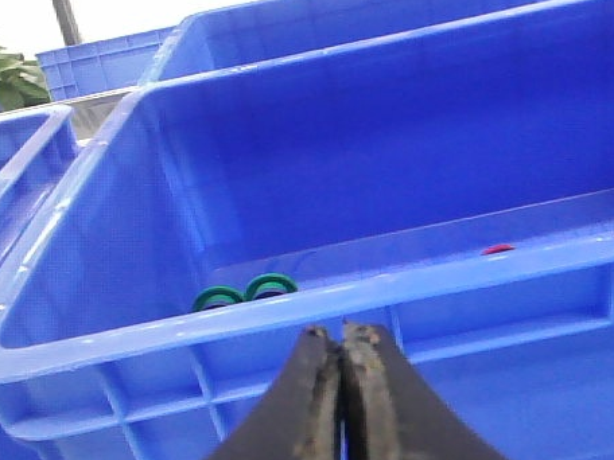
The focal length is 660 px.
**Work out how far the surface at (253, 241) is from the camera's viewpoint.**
Roughly 0.538m from the viewpoint.

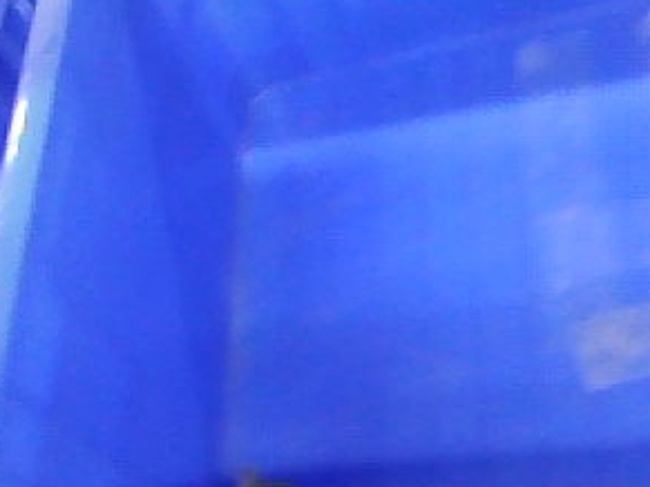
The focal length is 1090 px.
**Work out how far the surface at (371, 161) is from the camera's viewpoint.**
Roughly 0.518m from the viewpoint.

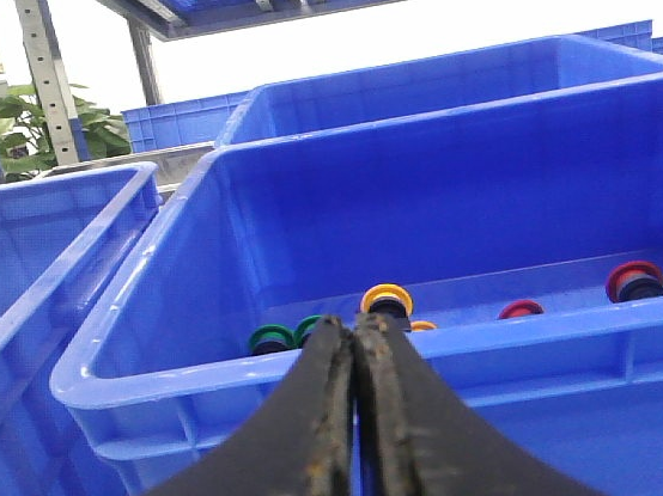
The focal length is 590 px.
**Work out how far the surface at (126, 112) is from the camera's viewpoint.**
Roughly 1.409m from the viewpoint.

